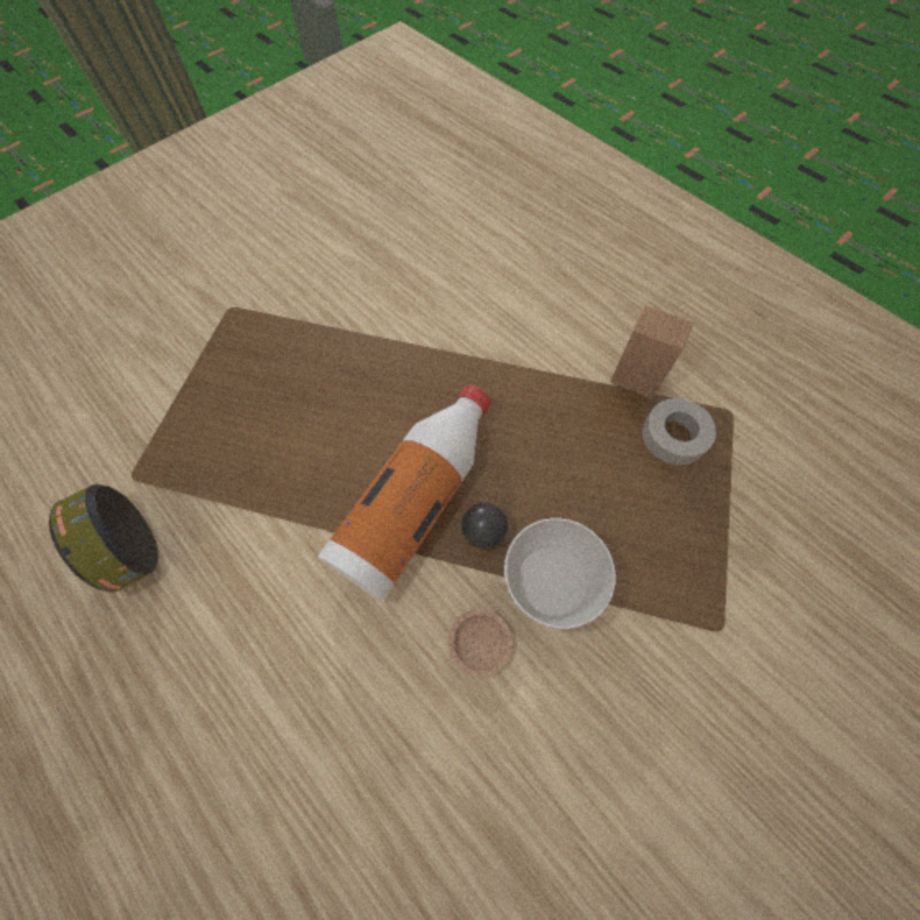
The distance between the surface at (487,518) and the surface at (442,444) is 2.8 inches.
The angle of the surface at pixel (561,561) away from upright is 89°.
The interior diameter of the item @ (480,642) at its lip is 1.7 inches.
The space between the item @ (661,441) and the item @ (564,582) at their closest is 4.7 inches.
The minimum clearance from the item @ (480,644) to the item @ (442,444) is 2.3 inches.
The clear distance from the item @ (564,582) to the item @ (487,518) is 0.5 inches.
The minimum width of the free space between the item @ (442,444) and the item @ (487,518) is 0.7 inches.
